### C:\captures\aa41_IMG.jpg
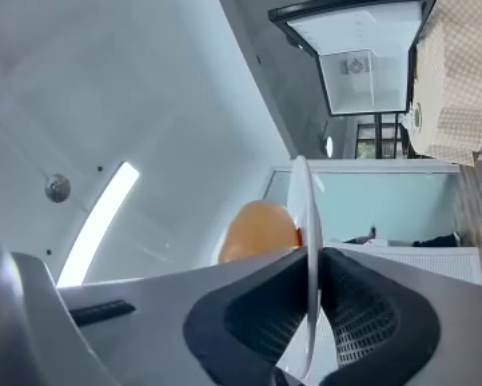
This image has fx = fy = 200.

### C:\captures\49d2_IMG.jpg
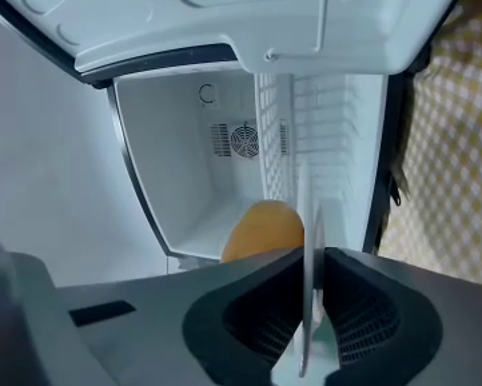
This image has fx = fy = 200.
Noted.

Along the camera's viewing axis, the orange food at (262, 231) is 0.13m out.
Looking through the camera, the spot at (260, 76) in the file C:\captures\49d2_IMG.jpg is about 0.27m away.
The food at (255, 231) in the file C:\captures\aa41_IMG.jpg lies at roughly 0.13m from the camera.
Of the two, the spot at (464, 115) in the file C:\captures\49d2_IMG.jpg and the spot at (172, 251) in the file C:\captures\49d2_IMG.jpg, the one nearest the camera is the spot at (464, 115) in the file C:\captures\49d2_IMG.jpg.
